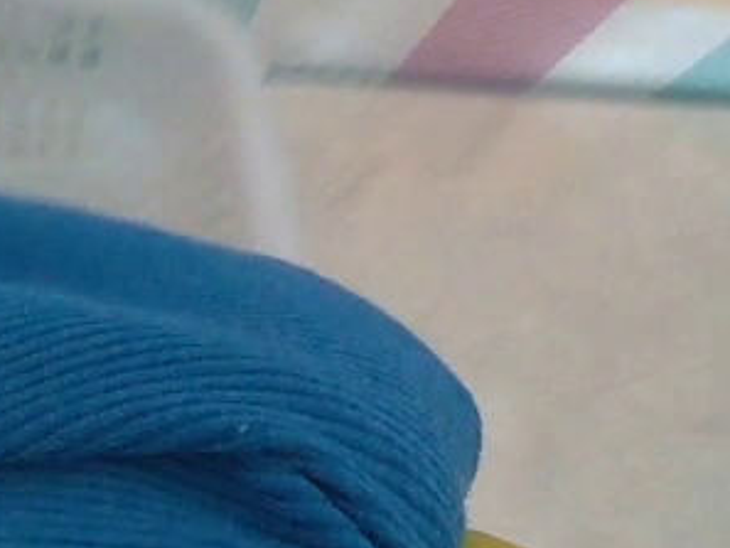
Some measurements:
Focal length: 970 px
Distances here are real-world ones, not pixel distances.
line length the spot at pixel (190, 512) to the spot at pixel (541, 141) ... 45.9 centimetres
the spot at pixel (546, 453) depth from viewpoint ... 45.5 centimetres
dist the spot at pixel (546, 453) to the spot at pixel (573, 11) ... 21.2 centimetres
